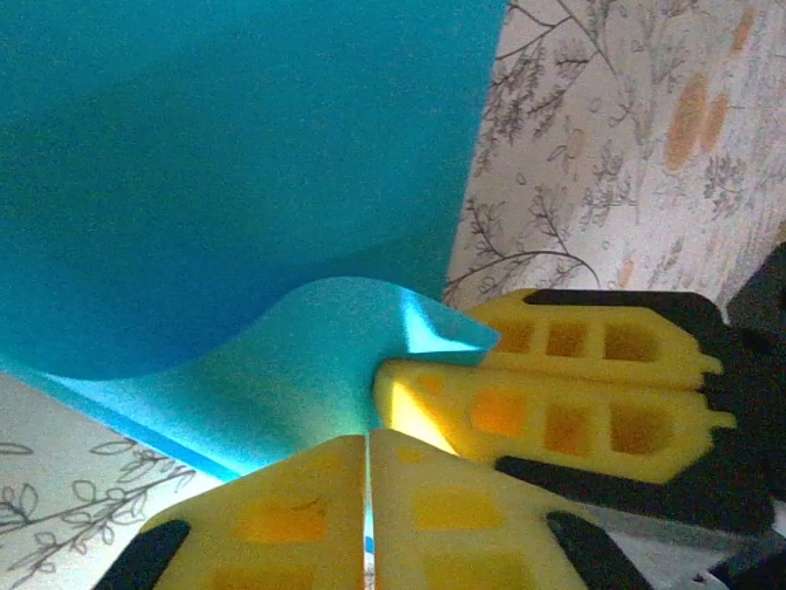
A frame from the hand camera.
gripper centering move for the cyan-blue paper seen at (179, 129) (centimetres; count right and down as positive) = [-2.7, -5.6]
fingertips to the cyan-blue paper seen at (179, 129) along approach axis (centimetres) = 0.5
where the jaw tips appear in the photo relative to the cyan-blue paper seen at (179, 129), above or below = below
